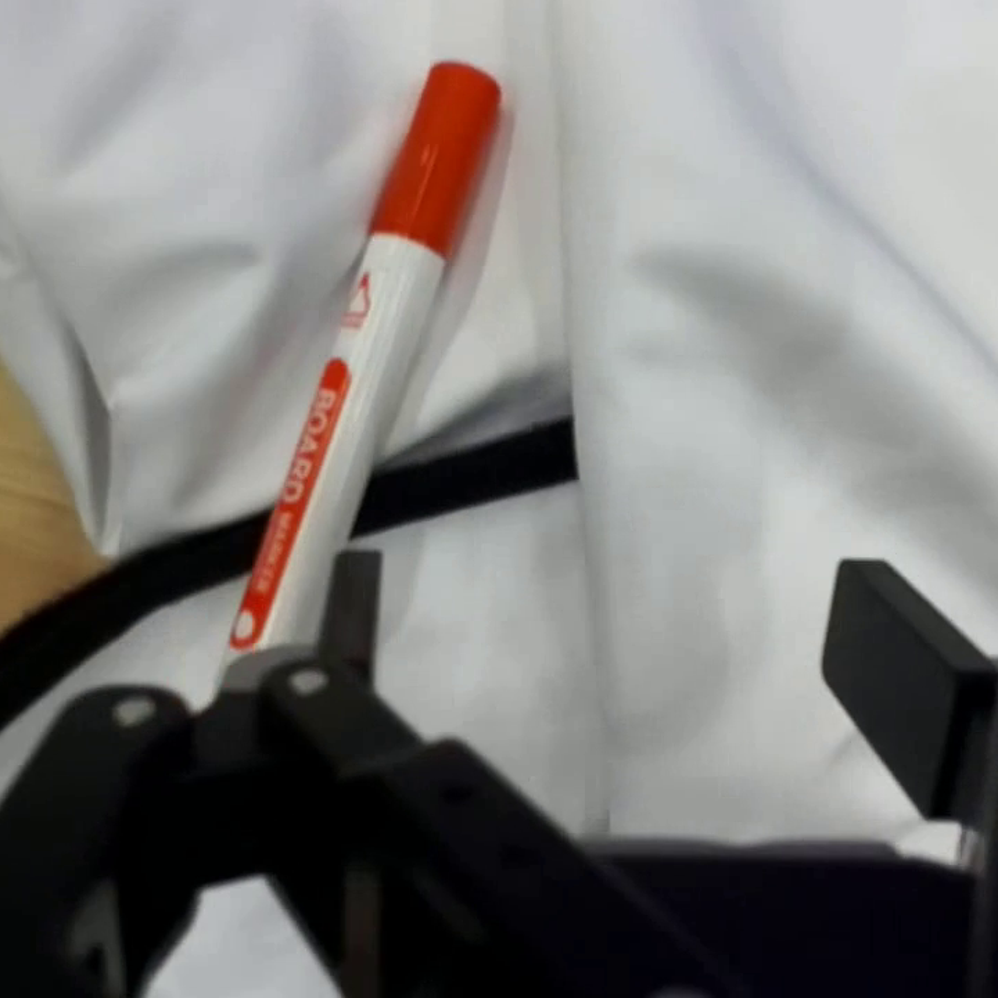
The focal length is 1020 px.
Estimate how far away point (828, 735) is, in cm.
20.2
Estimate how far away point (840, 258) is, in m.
0.190
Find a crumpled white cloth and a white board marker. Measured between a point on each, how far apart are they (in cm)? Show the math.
Crumpled white cloth: pixel (720, 347), depth ≈ 19.4 cm
White board marker: pixel (345, 402), depth ≈ 20.5 cm
Gap across the image ≈ 7.3 cm
Depth gap = 20.5 − 19.4 = 1.1 cm
Total distance = √(gap across the image² + depth gap²) = √(7.3² + 1.1²) = 7.4 cm
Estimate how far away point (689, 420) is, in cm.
19.6
